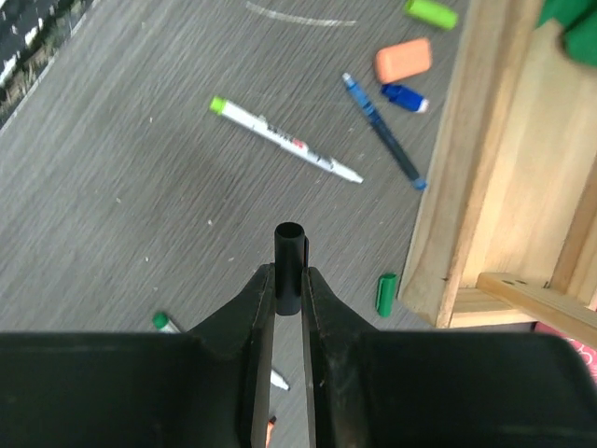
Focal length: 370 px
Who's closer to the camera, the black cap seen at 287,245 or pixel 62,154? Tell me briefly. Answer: Should be the black cap seen at 287,245.
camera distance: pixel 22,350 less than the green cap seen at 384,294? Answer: yes
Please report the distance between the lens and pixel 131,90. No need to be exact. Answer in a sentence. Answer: That's 0.22 m.
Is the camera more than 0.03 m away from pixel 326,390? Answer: yes
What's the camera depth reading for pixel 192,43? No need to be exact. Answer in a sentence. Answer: It's about 0.22 m away.
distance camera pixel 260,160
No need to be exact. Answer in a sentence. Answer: I'd estimate 0.26 m.
